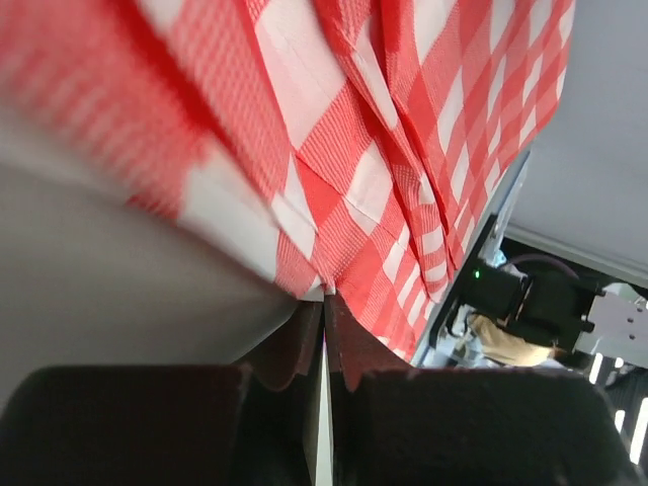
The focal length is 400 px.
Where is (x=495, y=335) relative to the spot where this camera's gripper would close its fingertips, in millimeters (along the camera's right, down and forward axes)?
(236, 83, 346)

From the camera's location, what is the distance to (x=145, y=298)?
0.08 m

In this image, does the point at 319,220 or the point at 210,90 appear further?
the point at 319,220

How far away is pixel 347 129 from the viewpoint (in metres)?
0.12

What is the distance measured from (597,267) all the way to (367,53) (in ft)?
2.82

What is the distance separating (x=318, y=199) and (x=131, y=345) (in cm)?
6.1

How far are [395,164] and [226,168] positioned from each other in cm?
8.6

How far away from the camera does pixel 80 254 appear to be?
2.57 inches

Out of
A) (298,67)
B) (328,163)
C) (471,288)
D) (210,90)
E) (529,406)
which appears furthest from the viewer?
(471,288)

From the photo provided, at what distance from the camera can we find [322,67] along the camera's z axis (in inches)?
3.88

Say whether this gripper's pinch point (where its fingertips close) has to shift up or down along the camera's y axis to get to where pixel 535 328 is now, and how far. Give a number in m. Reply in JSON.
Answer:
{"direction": "down", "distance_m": 0.067}

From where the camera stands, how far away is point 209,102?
7.1 centimetres

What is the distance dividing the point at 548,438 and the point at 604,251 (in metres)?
0.94

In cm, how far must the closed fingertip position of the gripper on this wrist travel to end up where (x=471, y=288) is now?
41.1

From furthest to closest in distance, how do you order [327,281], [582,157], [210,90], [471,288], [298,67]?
[582,157]
[471,288]
[327,281]
[298,67]
[210,90]

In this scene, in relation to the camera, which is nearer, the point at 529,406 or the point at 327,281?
the point at 529,406

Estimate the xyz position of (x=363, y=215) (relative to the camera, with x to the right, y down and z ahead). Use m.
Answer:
(0.019, -0.015, 0.143)

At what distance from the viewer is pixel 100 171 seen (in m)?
0.06

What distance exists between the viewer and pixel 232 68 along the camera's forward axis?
72 millimetres

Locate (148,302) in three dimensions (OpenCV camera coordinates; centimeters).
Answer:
(-3.2, 0.9, 7.9)

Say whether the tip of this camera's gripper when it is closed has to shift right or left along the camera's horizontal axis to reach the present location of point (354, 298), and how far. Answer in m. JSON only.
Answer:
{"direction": "right", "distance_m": 0.019}

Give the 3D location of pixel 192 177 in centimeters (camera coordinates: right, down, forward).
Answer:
(-2.2, -1.5, 7.5)

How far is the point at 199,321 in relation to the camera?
94 millimetres

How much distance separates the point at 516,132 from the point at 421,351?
0.27m

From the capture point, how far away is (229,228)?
0.09 metres

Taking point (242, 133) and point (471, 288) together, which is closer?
point (242, 133)

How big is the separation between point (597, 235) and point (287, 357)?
2.875 feet
